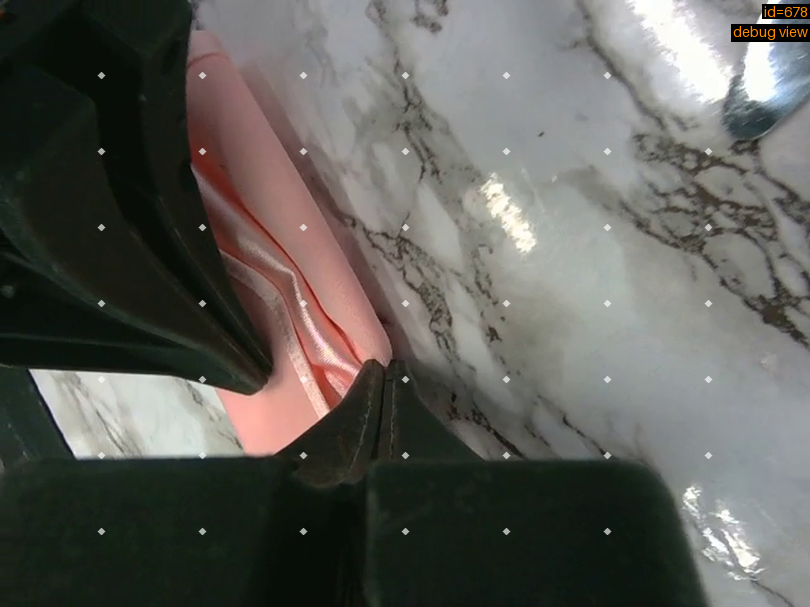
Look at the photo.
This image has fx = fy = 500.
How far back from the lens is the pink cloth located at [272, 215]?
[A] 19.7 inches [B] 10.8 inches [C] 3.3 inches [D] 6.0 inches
D
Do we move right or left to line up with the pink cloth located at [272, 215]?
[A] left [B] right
A
